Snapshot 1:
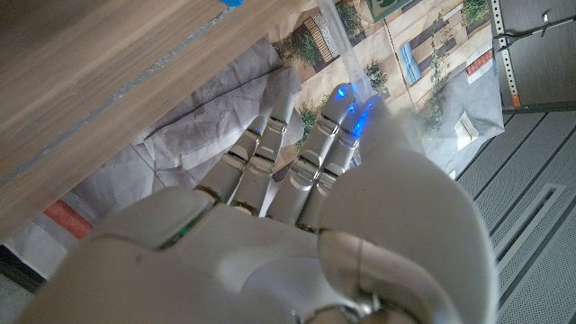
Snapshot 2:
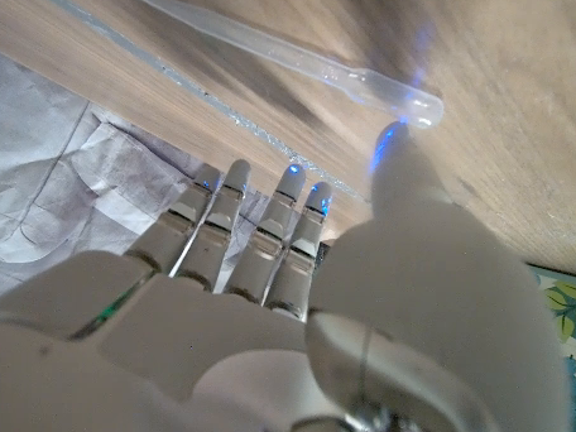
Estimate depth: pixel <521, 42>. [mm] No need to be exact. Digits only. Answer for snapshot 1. 1480
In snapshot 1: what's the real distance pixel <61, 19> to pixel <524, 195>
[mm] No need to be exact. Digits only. 2041
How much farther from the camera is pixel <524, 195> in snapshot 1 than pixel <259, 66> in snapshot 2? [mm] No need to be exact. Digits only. 1153
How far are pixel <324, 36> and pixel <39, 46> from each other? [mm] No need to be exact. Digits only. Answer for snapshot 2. 282
